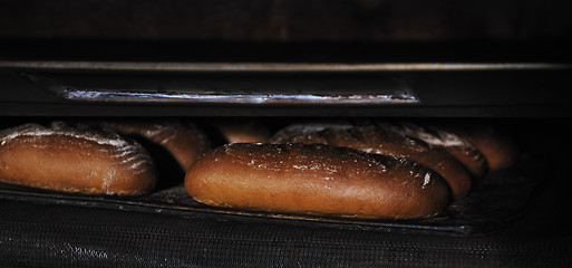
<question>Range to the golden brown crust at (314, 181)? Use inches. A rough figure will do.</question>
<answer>38 in</answer>
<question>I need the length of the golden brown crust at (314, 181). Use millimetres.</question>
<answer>290 mm</answer>
